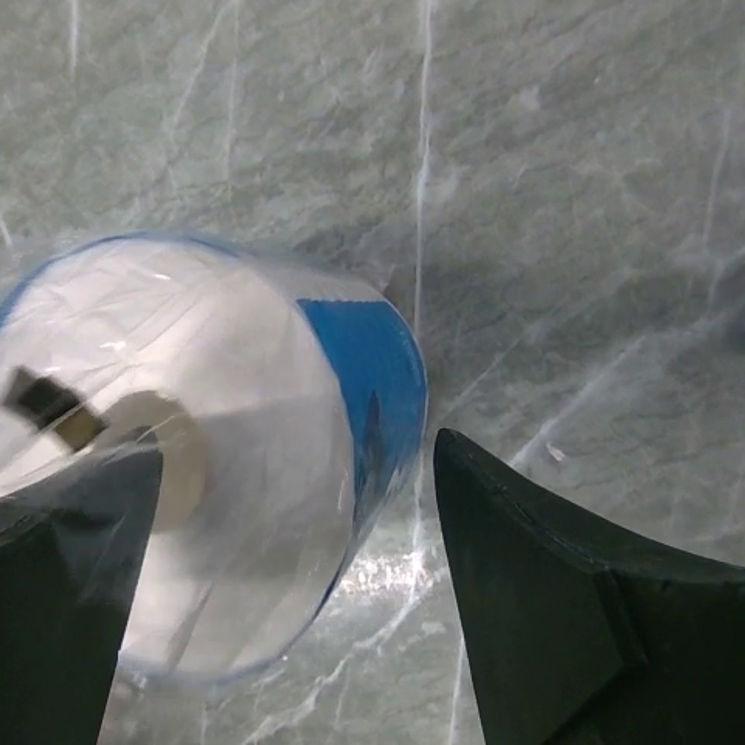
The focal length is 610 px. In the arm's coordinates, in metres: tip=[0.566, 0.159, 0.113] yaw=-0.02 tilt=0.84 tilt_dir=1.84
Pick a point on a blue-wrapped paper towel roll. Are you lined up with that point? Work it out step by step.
Blue-wrapped paper towel roll: at (270, 373)
Where the gripper would land, going straight down: (294, 445)
Gap right in the image ≈ 0.002 m
Gap up in the image ≈ 0.019 m
Image right, in the arm's axes = (cos(yaw), sin(yaw)) = (cos(-0.02), sin(-0.02)) = (1.000, -0.020)
Image up, in the arm's axes = (-sin(yaw), cos(yaw)) = (0.020, 1.000)
Move = gap right × image right + gap up × image up = 0.002 × (1.000, -0.020) + 0.019 × (0.020, 1.000) = (0.002, 0.019) m
Target = tip + move = (0.566, 0.159) + (0.002, 0.019) = (0.568, 0.178) m
Distance to move = √(0.002² + 0.019²) = 0.019 m
Lined up (within 0.02 m)? 0.019 < 0.02, so yes
